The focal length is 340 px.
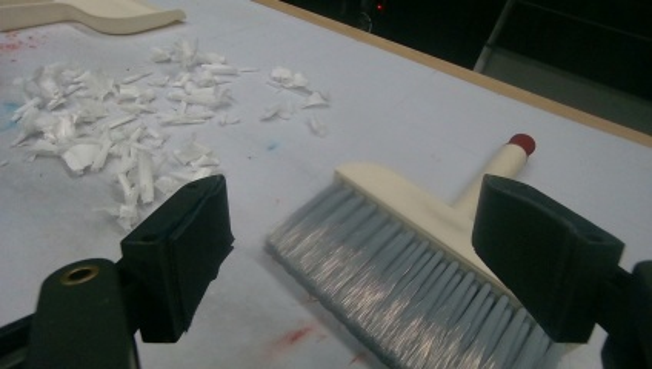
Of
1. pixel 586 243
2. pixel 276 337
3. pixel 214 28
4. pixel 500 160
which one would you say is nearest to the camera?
pixel 586 243

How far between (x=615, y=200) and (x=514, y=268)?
10.93 inches

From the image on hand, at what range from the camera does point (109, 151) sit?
234 millimetres

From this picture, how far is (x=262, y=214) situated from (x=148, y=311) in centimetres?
14.9

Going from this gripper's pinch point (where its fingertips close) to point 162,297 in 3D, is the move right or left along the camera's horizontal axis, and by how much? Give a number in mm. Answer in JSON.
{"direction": "left", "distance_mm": 41}

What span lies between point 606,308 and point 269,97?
300mm

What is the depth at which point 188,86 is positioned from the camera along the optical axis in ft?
1.031

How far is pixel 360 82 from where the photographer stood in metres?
0.373

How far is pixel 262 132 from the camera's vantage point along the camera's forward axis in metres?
0.278

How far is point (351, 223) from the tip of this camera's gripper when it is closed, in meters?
0.093

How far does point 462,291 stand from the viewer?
0.577 ft

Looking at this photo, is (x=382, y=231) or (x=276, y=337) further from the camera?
(x=382, y=231)

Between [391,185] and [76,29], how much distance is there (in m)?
0.394

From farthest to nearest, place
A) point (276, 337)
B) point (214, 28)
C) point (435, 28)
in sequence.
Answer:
1. point (435, 28)
2. point (214, 28)
3. point (276, 337)

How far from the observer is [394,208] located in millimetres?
207

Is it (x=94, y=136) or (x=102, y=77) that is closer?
(x=94, y=136)

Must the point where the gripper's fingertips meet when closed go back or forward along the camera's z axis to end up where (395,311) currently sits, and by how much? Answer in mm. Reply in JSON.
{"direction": "forward", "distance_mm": 55}

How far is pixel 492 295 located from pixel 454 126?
0.643ft

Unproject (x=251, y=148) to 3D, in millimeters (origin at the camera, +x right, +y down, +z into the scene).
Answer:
(-58, -28, 262)

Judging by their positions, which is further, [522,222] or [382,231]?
[382,231]

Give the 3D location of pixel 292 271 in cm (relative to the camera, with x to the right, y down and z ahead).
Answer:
(-1.8, 4.8, 18.2)

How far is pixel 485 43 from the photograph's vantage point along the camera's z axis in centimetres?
146.4

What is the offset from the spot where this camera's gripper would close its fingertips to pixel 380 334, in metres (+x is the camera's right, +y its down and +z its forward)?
(0.018, 0.066, 0.047)

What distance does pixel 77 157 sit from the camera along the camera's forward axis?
22.2 centimetres

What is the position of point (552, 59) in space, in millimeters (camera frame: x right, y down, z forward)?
(914, -503, 1332)

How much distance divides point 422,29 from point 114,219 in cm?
176.1

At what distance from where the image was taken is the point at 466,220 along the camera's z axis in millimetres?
209
